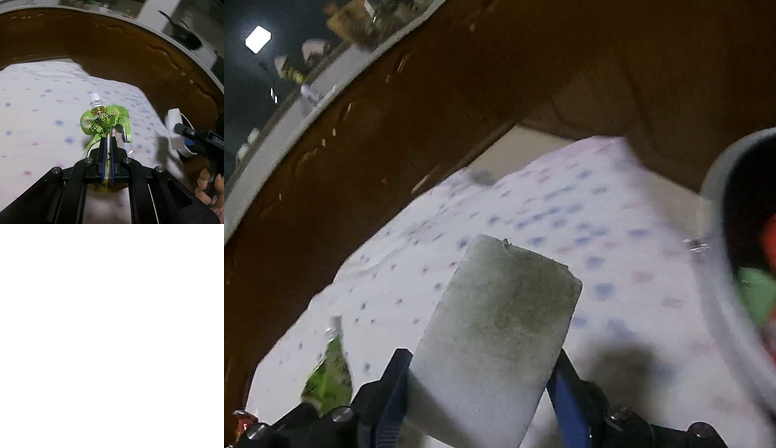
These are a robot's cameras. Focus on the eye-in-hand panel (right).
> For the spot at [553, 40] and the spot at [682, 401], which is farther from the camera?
The spot at [553, 40].
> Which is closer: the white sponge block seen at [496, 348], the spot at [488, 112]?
The white sponge block seen at [496, 348].
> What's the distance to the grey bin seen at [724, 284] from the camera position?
About 117 millimeters.
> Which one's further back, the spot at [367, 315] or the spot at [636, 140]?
The spot at [636, 140].
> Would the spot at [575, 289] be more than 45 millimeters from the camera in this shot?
Yes.
